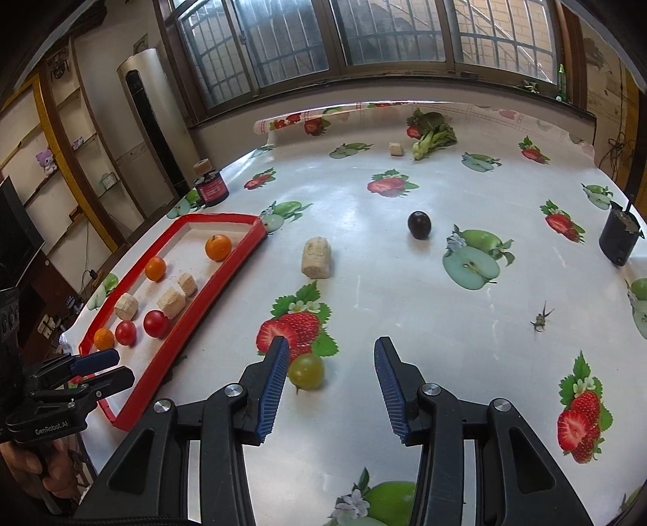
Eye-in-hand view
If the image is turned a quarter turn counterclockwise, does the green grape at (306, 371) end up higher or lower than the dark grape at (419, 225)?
Lower.
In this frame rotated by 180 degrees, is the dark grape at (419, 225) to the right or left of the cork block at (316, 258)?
Left.
